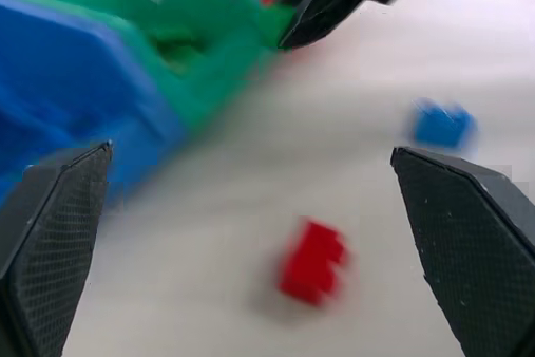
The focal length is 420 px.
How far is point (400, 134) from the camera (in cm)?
27.5
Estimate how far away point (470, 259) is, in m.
0.071
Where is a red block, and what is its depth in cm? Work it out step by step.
Pixel: (313, 260)
Edge pixels: (299, 300), (332, 227)
Size in pixels = sqrt((332 - 299)**2 + (300 - 227)**2) = 80 px
Physical size ~ 3.6 cm
Depth = focal length * physical size / size in pixels = 420 * 3.6 / 80 = 18.9 cm
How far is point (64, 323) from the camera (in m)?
0.072
